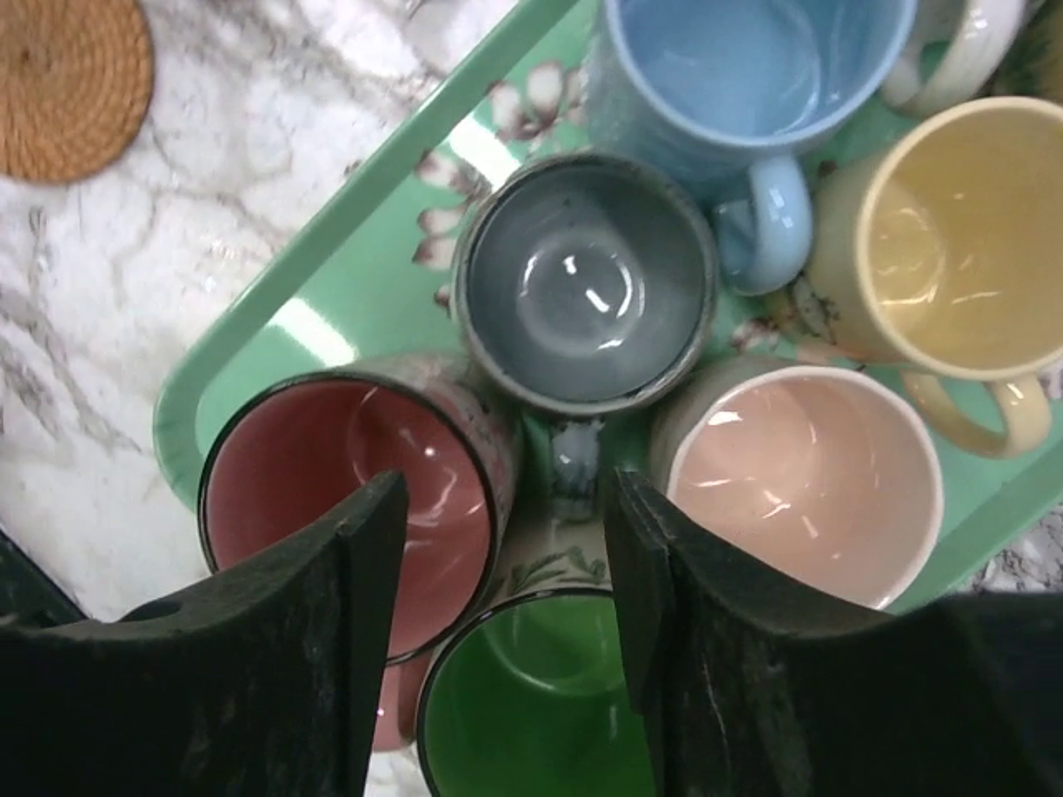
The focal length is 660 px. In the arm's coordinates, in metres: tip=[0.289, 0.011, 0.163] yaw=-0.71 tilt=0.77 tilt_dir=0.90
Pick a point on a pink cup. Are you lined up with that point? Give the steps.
Pink cup: pixel (452, 419)
Where the gripper would land, going straight down: (523, 416)
Gap right in the image ≈ -0.016 m
Gap up in the image ≈ 0.010 m
Image right, in the arm's axes = (cos(yaw), sin(yaw)) = (cos(-0.71), sin(-0.71)) = (0.758, -0.652)
Image up, in the arm's axes = (-sin(yaw), cos(yaw)) = (0.652, 0.758)
Move = gap right * image right + gap up * image up = -0.016 * (0.758, -0.652) + 0.010 * (0.652, 0.758) = (-0.006, 0.018) m
Goal = tip + move = (0.289, 0.011) + (-0.006, 0.018) = (0.283, 0.029) m
Distance to move = sqrt((-0.006)^2 + 0.018^2) = 0.019 m
Lined up (within 0.02 m)? 0.019 < 0.02, so yes
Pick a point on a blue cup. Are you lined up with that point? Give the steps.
Blue cup: pixel (706, 90)
Where the gripper would land, going straight down: (523, 416)
Gap right in the image ≈ 0.077 m
Gap up in the image ≈ 0.132 m
Image right, in the arm's axes = (cos(yaw), sin(yaw)) = (cos(-0.71), sin(-0.71)) = (0.758, -0.652)
Image up, in the arm's axes = (-sin(yaw), cos(yaw)) = (0.652, 0.758)
Move = gap right * image right + gap up * image up = 0.077 * (0.758, -0.652) + 0.132 * (0.652, 0.758) = (0.144, 0.050) m
Goal = tip + move = (0.289, 0.011) + (0.144, 0.050) = (0.433, 0.061) m
Distance to move = sqrt(0.144^2 + 0.050^2) = 0.152 m
Lined up (within 0.02 m)? 0.152 >= 0.02, so no
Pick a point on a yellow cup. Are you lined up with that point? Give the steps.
Yellow cup: pixel (932, 274)
Where the gripper would land, going straight down: (523, 416)
Gap right in the image ≈ 0.172 m
Gap up in the image ≈ 0.056 m
Image right, in the arm's axes = (cos(yaw), sin(yaw)) = (cos(-0.71), sin(-0.71)) = (0.758, -0.652)
Image up, in the arm's axes = (-sin(yaw), cos(yaw)) = (0.652, 0.758)
Move = gap right * image right + gap up * image up = 0.172 * (0.758, -0.652) + 0.056 * (0.652, 0.758) = (0.167, -0.070) m
Goal = tip + move = (0.289, 0.011) + (0.167, -0.070) = (0.456, -0.059) m
Distance to move = sqrt(0.167^2 + (-0.070)^2) = 0.181 m
Lined up (within 0.02 m)? 0.181 >= 0.02, so no
